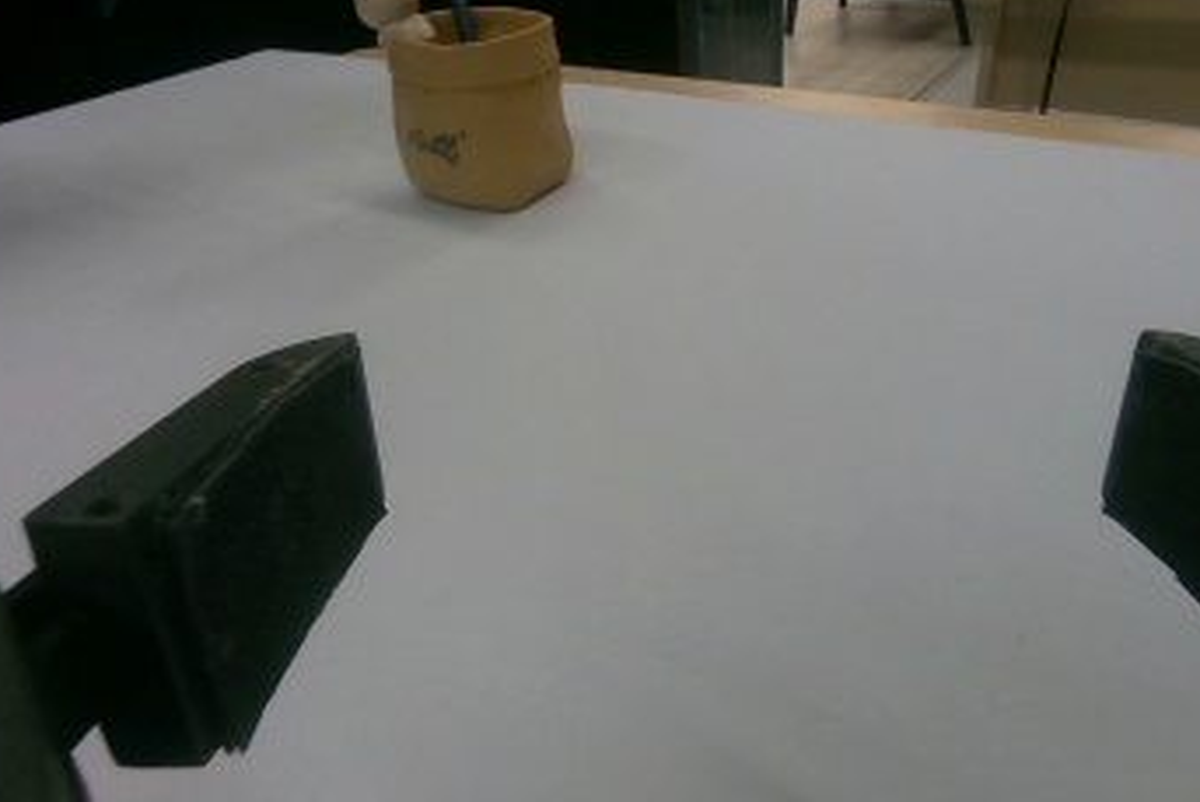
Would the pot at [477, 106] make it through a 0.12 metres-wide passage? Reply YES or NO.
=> YES
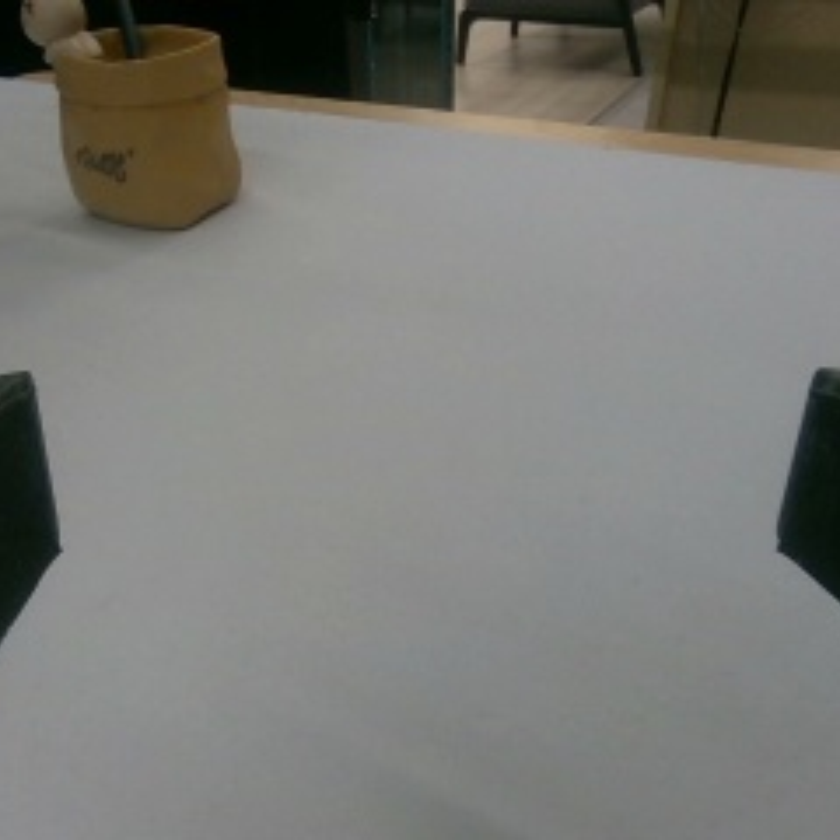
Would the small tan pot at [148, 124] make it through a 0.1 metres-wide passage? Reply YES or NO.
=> YES
